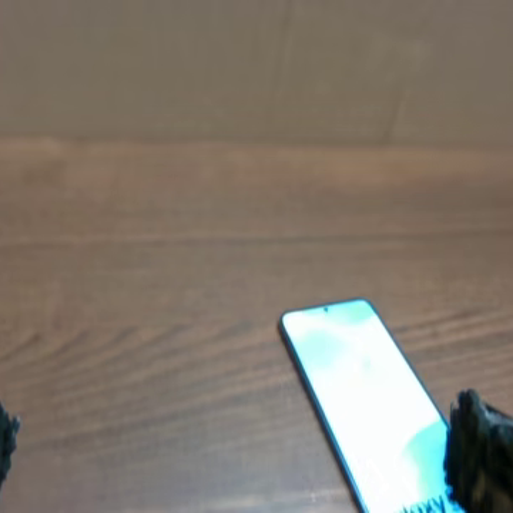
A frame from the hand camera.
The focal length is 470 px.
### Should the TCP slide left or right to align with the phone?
right

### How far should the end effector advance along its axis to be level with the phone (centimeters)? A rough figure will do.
14

